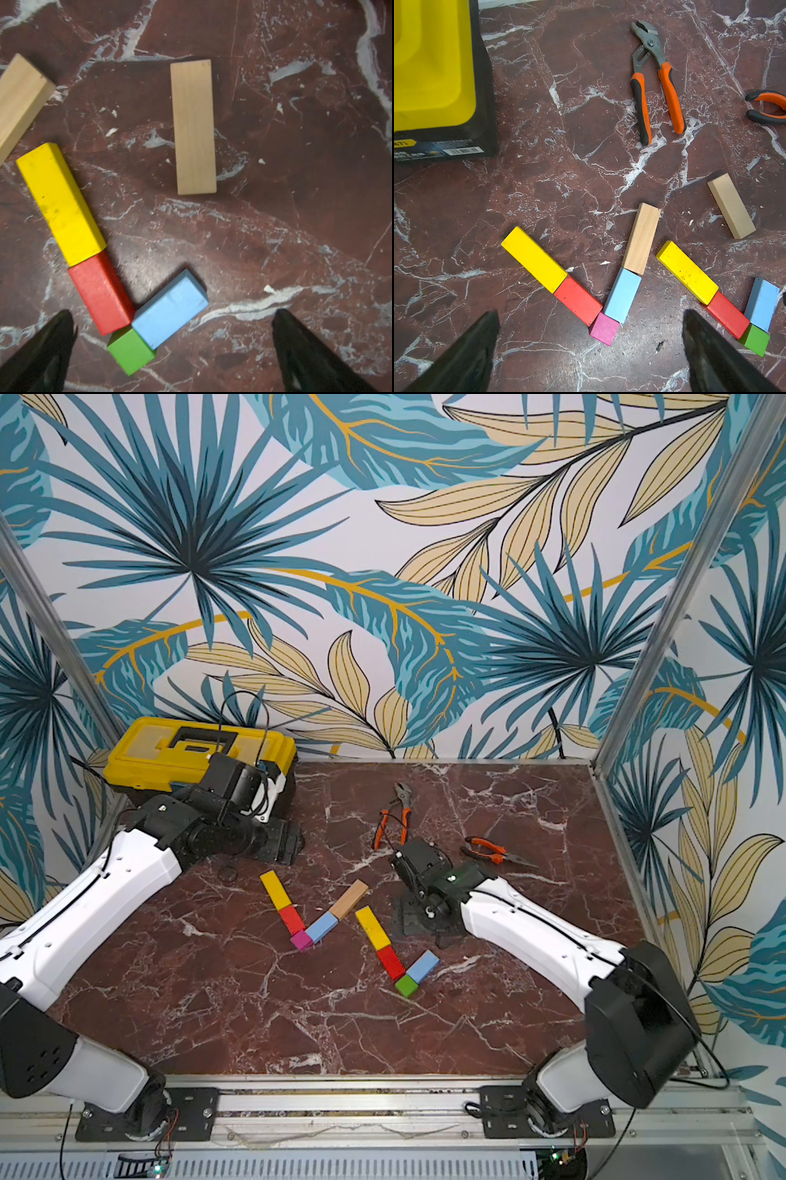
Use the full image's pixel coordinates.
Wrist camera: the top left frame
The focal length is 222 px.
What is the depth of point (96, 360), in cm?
20.5
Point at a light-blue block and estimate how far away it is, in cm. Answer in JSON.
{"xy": [170, 309], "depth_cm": 18.0}
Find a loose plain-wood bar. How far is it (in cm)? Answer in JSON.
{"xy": [193, 127], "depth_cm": 16.5}
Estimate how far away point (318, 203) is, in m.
0.180
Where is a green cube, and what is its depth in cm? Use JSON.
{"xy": [131, 349], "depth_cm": 18.5}
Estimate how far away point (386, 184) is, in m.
0.175
